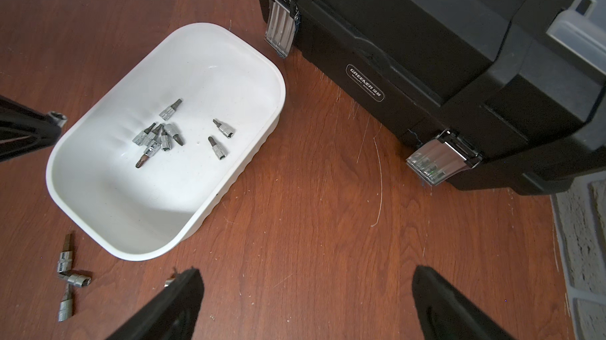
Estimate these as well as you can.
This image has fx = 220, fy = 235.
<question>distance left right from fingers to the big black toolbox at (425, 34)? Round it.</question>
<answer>Right 4 inches</answer>
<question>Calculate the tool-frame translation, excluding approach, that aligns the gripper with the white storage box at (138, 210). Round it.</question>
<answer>Left 8 inches, down 4 inches</answer>
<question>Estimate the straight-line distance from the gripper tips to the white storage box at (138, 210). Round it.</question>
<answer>11 inches</answer>
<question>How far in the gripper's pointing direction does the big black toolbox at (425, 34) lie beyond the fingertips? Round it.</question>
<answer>6 inches</answer>
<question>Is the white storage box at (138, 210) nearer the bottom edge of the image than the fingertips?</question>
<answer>No</answer>
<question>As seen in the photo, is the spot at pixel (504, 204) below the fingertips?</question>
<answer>No</answer>
